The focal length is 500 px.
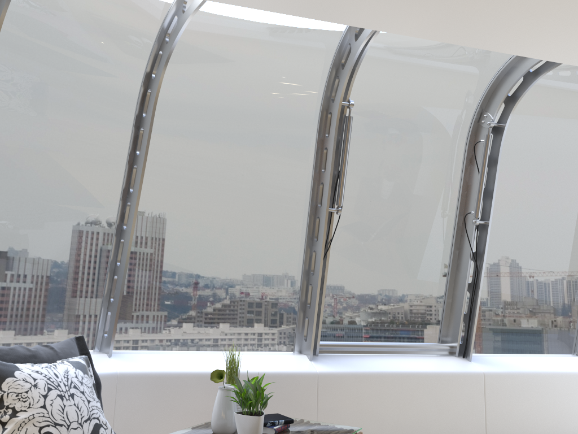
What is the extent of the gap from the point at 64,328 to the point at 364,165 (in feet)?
9.28

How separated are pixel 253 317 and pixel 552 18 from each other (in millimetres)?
3150

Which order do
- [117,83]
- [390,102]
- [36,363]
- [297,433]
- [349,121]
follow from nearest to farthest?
[36,363] < [297,433] < [117,83] < [349,121] < [390,102]

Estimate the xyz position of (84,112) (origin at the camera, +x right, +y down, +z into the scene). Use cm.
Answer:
(-150, -77, 368)

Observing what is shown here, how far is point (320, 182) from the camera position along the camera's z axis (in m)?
4.33

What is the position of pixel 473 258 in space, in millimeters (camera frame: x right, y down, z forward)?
(1724, 388, 4682)

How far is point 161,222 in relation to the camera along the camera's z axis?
413 cm

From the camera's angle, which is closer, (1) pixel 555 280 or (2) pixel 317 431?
(2) pixel 317 431

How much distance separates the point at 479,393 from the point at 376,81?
2848 mm

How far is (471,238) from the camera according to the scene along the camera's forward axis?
4.60 metres

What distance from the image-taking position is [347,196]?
4486mm

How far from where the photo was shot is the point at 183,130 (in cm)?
408

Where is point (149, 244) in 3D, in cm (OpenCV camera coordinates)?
(-115, 23, 413)

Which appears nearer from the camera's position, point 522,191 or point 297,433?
point 297,433

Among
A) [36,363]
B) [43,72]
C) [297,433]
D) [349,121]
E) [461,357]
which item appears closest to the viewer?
[36,363]

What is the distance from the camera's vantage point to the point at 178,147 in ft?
13.4

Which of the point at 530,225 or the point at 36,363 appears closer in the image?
the point at 36,363

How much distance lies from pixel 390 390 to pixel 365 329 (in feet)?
2.15

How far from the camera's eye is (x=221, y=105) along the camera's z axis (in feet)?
13.5

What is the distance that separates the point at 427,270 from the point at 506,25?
2.37 m

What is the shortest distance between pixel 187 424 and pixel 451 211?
117 inches

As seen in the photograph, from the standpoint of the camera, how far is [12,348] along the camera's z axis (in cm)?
215

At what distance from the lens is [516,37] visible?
3.23 metres
